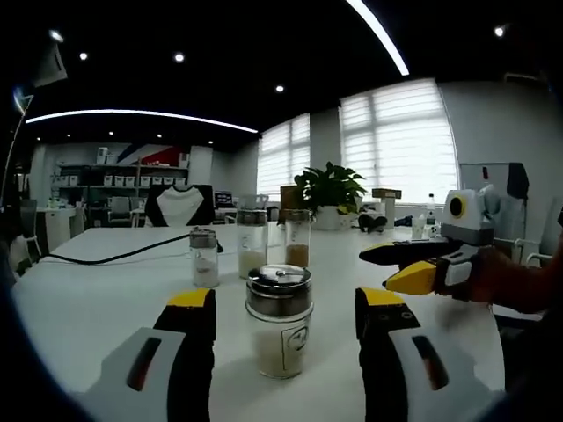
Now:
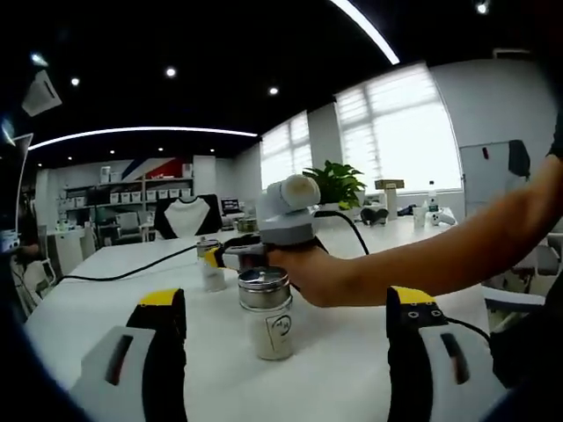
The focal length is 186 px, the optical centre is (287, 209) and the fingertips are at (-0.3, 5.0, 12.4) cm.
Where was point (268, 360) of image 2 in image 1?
[275, 378]
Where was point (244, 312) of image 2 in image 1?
[251, 319]
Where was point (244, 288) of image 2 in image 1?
[255, 291]
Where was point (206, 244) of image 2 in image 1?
[201, 234]
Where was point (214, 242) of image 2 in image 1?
[209, 232]
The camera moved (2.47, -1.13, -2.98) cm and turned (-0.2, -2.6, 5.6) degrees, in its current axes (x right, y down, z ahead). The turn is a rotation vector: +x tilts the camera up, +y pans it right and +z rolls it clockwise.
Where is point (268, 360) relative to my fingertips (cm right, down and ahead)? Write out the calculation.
In image 1: (275, 378)
Lens distortion: too large to triangulate
Depth ≈ 13.2 cm
Right of the camera ≈ -1.8 cm
Down from the camera ≈ 14.4 cm
Offset = (right, down, depth) - fingertips = (-1.8, 14.4, 13.2) - (-0.3, 5.0, 12.4) = (-1.5, 9.4, 0.8) cm
Would closing now pinch that exact spot? no
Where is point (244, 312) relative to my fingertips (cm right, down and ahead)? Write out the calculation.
In image 1: (251, 319)
Lens distortion: too large to triangulate
Depth ≈ 13.5 cm
Right of the camera ≈ -3.5 cm
Down from the camera ≈ 8.6 cm
Offset = (right, down, depth) - fingertips = (-3.5, 8.6, 13.5) - (-0.3, 5.0, 12.4) = (-3.2, 3.6, 1.1) cm
Would closing now pinch that exact spot? no
